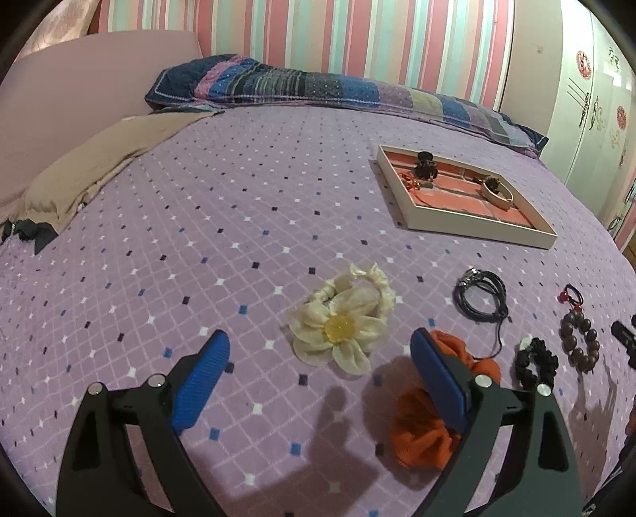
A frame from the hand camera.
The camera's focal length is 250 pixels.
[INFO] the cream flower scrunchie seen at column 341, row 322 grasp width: 6.3 cm
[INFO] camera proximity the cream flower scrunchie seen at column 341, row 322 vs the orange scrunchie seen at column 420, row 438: the orange scrunchie
